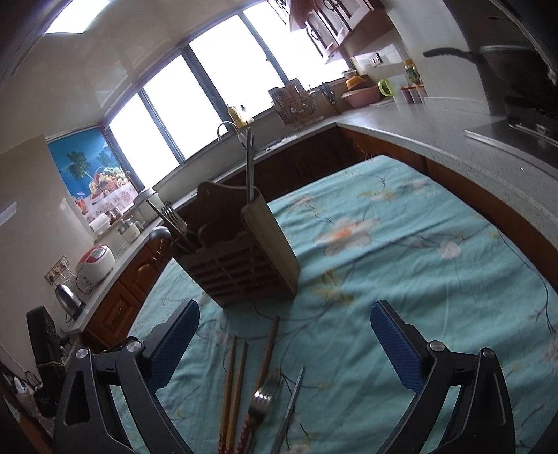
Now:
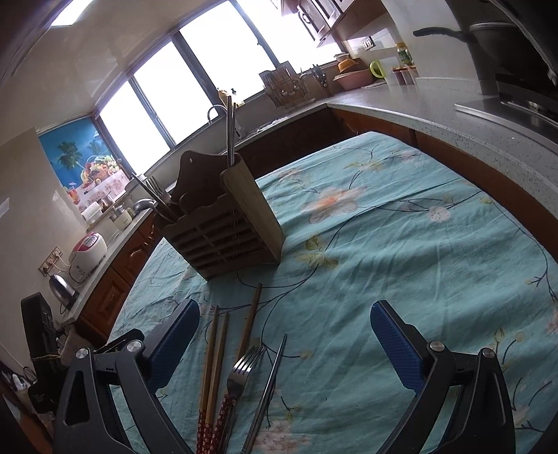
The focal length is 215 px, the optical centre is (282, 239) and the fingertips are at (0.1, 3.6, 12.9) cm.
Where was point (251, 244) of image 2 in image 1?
[269, 278]
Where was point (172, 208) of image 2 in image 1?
[189, 238]
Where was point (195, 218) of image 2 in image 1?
[214, 251]
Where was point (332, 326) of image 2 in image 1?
[348, 359]
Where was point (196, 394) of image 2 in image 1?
[216, 419]
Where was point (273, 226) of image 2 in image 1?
[291, 261]
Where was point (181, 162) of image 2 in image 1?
[198, 192]
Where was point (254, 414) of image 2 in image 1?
[275, 438]
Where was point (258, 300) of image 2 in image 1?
[276, 332]
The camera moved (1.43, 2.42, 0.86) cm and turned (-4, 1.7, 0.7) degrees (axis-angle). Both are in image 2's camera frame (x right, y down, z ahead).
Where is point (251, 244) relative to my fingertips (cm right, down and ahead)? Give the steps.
In image 1: (269, 278)
Lens distortion: small
Without the rotation = (269, 278) rotated by (4, -1.7, -0.7) degrees = (263, 263)
Shift in y = 263 - 244 = 19 px
Pixels from centre = 263 - 239 = 24 px
Depth = (focal length * move down - pixels from centre * move ahead) / shift = (215 * 2.42 - 24 * 0.86) / 19 = (520.3 - 20.64) / 19 = 499.66 / 19 = 26.3 cm
Right of the camera = (x - centre x) * depth / focal length = (251 - 282) * 26.3 / 215 = -3.8 cm
Down from the camera = (y - centre y) * depth / focal length = (244 - 239) * 26.3 / 215 = 0.6 cm
Offset = (right, down, depth) - fingertips = (-3.8, 0.6, 26.3) - (0.1, 3.6, 12.9) = (-3.9, -3.0, 13.4) cm
Between the fingers? no
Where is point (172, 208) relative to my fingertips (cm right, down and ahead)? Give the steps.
In image 1: (189, 238)
Lens distortion: too large to triangulate
Depth: about 28.3 cm
Right of the camera: about -16.2 cm
Down from the camera: about -4.5 cm
Offset = (right, down, depth) - fingertips = (-16.2, -4.5, 28.3) - (0.1, 3.6, 12.9) = (-16.3, -8.1, 15.4) cm
Between the fingers? no
